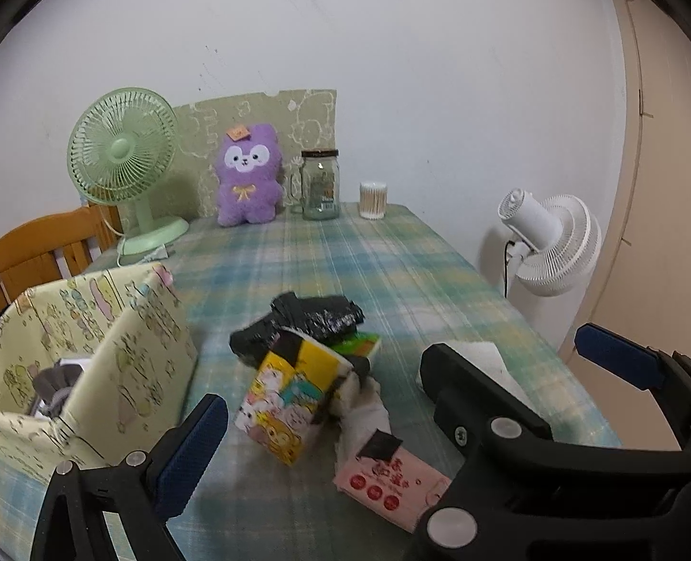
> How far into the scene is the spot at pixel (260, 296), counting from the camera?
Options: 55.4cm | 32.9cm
32.9cm
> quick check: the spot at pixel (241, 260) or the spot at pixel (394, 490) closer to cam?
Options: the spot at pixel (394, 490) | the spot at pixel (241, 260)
the spot at pixel (394, 490)
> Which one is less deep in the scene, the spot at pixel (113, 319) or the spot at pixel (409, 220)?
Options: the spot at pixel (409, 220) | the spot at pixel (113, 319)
the spot at pixel (113, 319)
